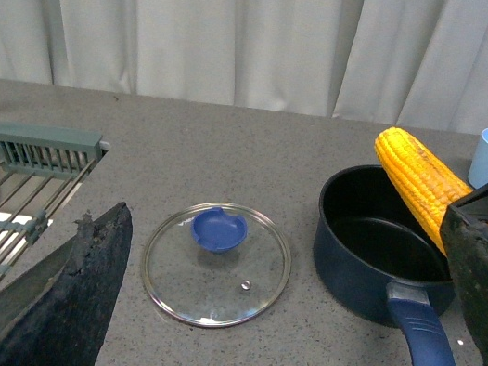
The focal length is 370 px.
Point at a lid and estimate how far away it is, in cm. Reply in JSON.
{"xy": [217, 265], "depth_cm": 41.5}
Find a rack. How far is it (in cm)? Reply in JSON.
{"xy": [8, 189], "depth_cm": 59.9}
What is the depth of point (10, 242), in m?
0.49
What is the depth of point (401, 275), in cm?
41.5
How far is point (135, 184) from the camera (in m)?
0.53
